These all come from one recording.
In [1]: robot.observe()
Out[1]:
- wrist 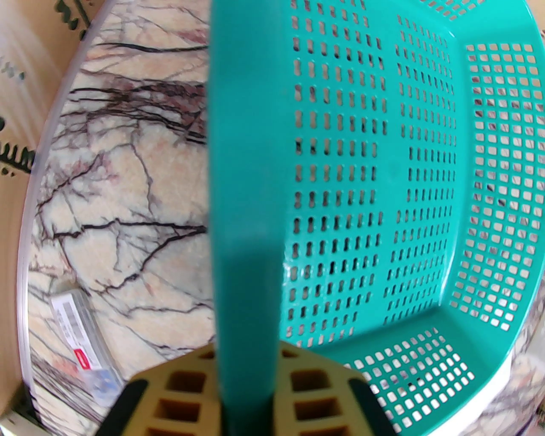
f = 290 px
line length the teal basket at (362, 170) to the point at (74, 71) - 31.4 centimeters.
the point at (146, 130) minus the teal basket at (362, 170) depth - 7.0 centimeters.
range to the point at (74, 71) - 25.0 centimeters.
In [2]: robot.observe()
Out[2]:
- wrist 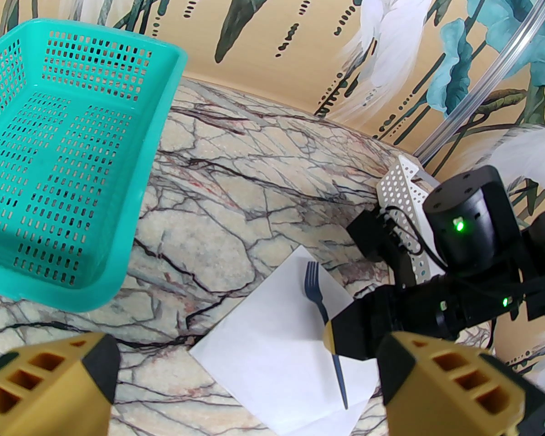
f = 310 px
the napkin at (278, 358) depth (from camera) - 28.7 centimeters.
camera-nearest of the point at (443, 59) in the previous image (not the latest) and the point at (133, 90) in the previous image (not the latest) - The point at (443, 59) in the previous image (not the latest).
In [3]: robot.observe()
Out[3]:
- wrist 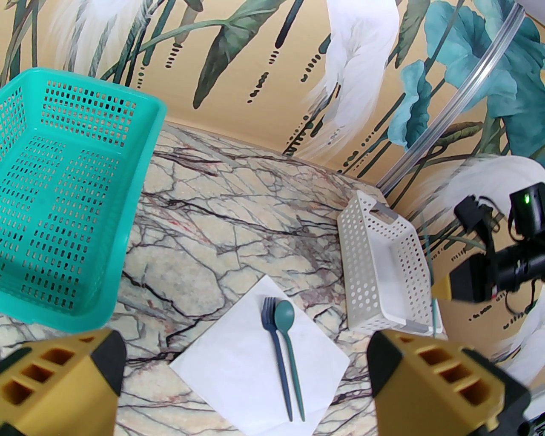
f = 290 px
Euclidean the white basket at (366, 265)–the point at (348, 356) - 15.7 centimeters.
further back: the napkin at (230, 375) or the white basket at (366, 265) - The white basket.
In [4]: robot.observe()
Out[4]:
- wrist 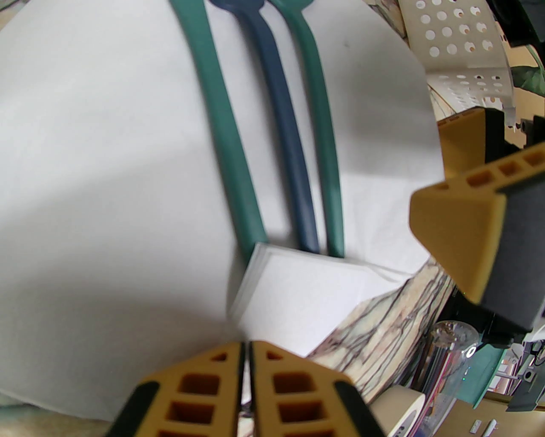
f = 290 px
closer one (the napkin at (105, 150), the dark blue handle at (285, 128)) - The napkin.
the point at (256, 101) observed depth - 8.6 centimeters.
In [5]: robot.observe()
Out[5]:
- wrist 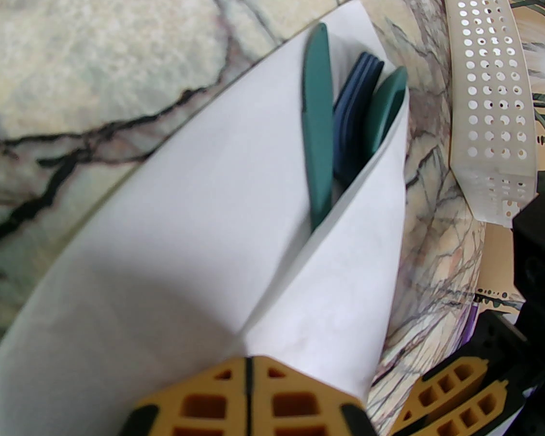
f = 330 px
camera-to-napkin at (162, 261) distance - 7.2 centimeters.
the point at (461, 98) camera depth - 23.0 centimeters.
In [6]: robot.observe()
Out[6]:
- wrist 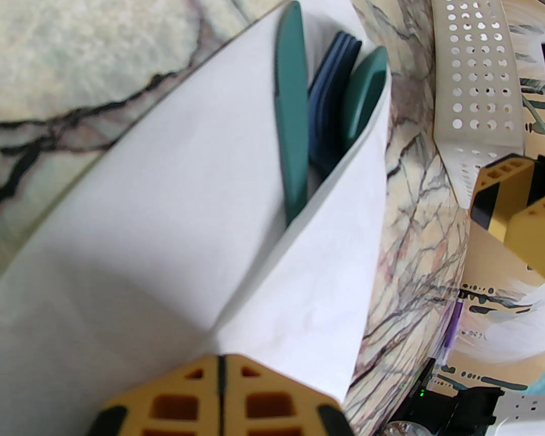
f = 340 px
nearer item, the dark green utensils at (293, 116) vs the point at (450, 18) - The dark green utensils at (293, 116).
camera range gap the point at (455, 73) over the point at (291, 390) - 16.2 centimeters.
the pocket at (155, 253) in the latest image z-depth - 7.4 centimeters.
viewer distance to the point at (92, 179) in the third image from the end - 6.1 centimeters.
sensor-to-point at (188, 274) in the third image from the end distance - 7.8 centimeters.
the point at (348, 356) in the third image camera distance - 37.9 centimeters.
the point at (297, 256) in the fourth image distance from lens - 9.1 centimeters.
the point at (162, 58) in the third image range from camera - 46.1 centimeters.
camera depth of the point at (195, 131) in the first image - 23.3 centimeters.
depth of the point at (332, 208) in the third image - 62.4 centimeters.
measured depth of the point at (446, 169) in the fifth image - 23.4 centimeters.
